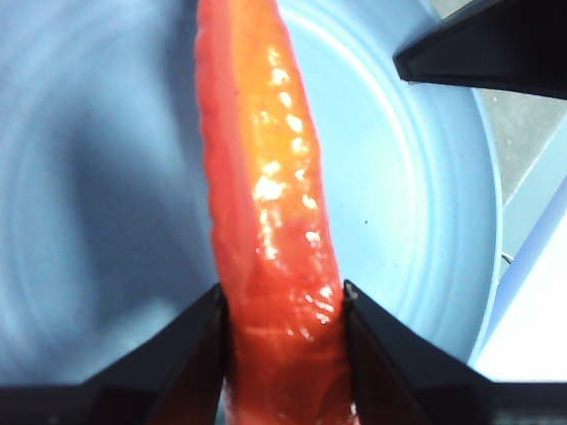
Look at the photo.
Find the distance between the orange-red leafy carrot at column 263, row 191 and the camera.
It's 11.2 cm away.
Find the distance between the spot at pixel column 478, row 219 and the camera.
It's 21.0 cm away.
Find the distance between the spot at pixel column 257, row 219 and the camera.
It's 11.1 cm away.
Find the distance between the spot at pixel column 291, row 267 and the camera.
It's 11.2 cm away.
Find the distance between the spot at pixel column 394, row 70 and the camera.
It's 19.6 cm away.
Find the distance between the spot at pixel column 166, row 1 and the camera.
It's 15.8 cm away.
